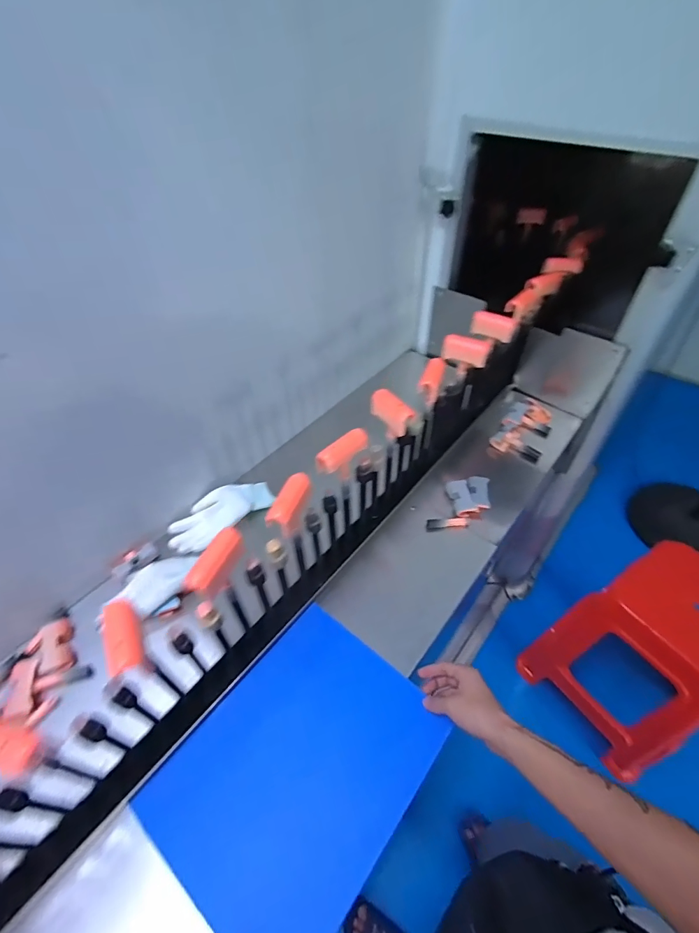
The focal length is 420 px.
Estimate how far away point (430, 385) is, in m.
0.711
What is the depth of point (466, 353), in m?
0.769
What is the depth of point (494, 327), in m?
0.828
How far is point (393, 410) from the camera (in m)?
0.646
